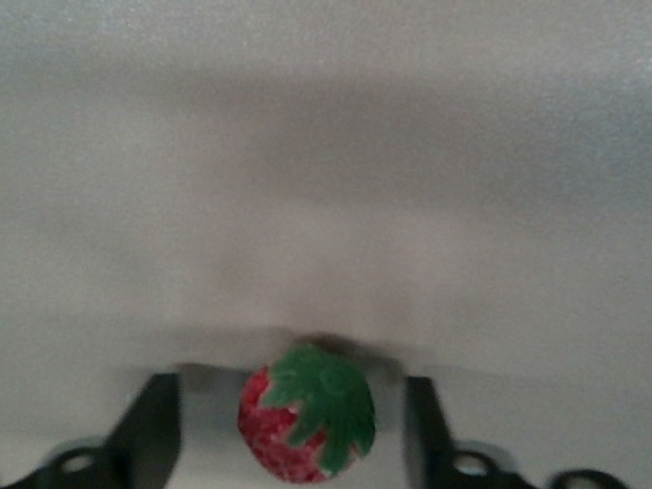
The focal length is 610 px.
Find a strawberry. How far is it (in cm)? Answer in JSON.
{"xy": [306, 414], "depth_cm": 13.5}
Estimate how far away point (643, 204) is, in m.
0.147
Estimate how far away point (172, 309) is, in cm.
15.2
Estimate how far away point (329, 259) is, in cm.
15.0
